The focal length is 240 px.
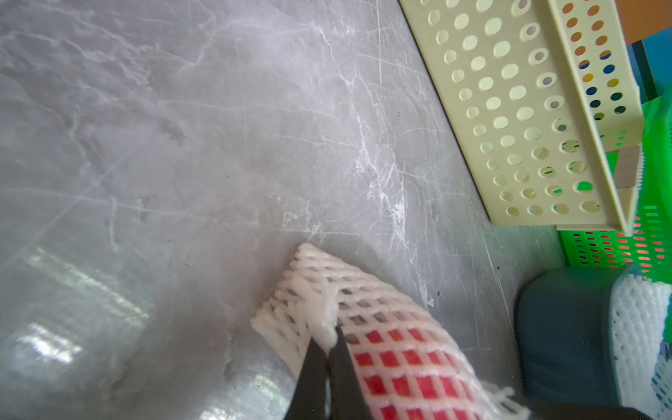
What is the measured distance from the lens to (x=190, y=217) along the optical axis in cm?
10.2

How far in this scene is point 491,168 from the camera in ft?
0.65

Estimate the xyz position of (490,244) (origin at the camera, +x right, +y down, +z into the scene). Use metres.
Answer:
(0.154, 0.034, 0.223)

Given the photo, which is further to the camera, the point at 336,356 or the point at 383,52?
the point at 383,52

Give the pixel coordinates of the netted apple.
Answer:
[407,367]

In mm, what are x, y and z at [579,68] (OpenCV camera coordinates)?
(287, -147, 267)

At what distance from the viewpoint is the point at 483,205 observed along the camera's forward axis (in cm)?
22.4

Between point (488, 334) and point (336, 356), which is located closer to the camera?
point (336, 356)

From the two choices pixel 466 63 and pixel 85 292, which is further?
pixel 466 63

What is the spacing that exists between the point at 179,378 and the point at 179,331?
0.67 inches

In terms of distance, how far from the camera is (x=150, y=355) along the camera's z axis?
3.58 inches

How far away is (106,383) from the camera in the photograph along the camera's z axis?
8.4 centimetres

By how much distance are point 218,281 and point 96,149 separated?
0.220 ft

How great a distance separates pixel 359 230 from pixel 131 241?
4.39 inches

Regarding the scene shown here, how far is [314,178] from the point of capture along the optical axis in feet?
0.44

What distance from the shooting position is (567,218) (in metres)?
0.17

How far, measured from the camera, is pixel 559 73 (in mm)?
140
